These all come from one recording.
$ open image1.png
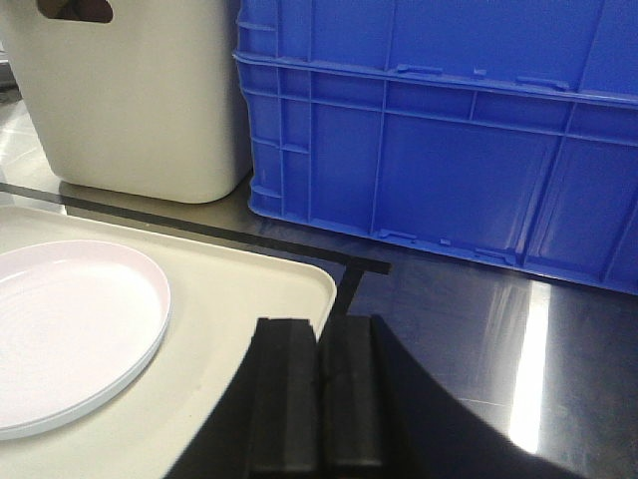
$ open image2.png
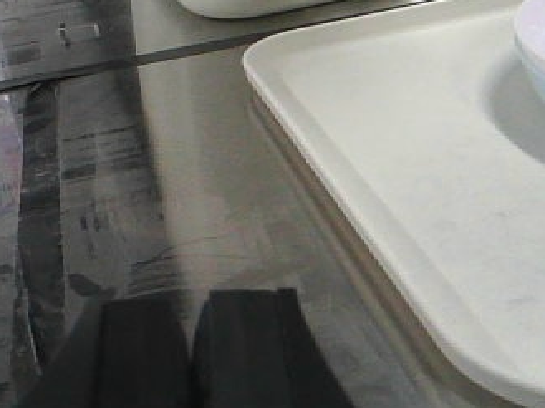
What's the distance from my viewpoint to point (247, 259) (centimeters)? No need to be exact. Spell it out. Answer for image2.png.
twenty-six centimetres
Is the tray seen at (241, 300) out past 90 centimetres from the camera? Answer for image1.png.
no
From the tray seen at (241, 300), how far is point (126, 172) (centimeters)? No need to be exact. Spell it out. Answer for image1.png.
twenty-two centimetres
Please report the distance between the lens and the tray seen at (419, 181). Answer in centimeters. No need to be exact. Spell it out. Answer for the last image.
twenty-nine centimetres
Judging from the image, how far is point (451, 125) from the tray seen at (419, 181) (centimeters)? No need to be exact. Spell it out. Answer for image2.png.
five centimetres
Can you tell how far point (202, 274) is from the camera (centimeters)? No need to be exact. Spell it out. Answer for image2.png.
twenty-six centimetres
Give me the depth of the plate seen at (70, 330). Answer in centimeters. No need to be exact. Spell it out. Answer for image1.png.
thirty-eight centimetres
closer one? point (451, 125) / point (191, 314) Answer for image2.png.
point (191, 314)
